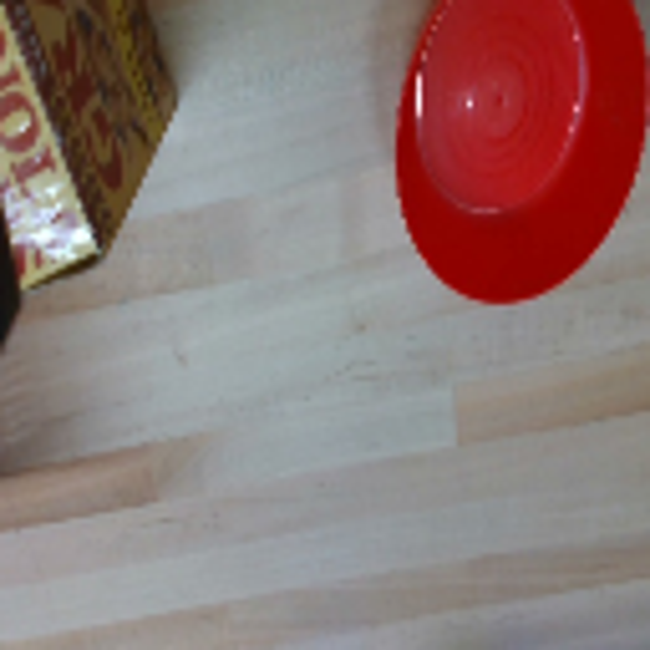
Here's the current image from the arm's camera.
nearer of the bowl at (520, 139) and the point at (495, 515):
The bowl at (520, 139).
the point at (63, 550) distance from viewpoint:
42.5 centimeters.
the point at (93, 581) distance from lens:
43.3 centimeters.
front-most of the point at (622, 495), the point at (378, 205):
The point at (378, 205).
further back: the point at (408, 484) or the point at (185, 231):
The point at (408, 484).
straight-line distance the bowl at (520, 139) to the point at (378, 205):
8.0 centimeters.
